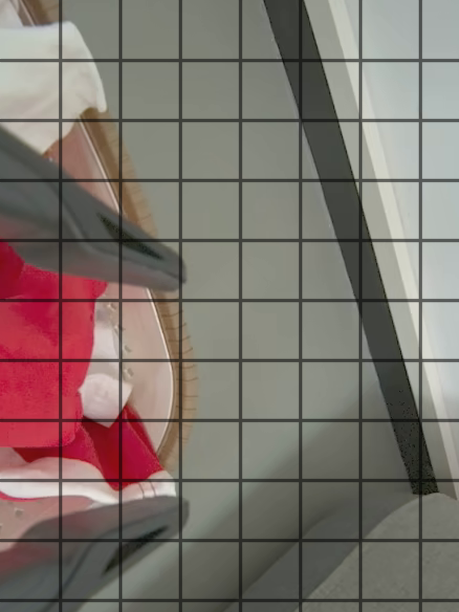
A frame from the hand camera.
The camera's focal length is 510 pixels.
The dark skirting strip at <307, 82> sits 0.45 metres from the camera.
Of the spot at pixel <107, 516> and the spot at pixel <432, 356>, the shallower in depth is the spot at pixel <107, 516>.
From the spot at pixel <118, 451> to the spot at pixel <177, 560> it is 0.24 metres.
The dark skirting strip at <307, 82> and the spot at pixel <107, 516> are 0.43 metres apart.
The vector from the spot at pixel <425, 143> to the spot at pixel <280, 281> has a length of 0.16 metres.
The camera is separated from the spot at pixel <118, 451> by 0.25 metres.
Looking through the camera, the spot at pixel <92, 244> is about 0.08 metres away.
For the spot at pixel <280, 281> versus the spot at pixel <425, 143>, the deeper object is the spot at pixel <280, 281>.
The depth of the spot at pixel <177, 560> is 0.43 metres.
